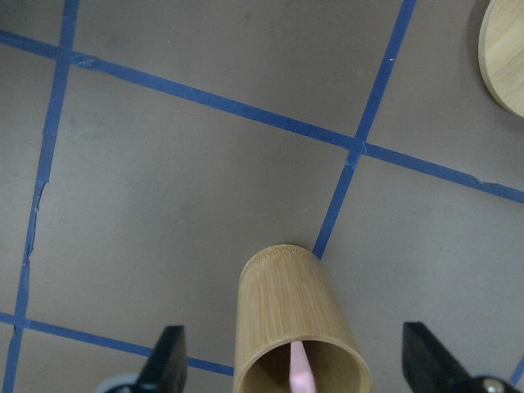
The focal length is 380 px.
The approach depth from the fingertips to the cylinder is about 8.1 cm.
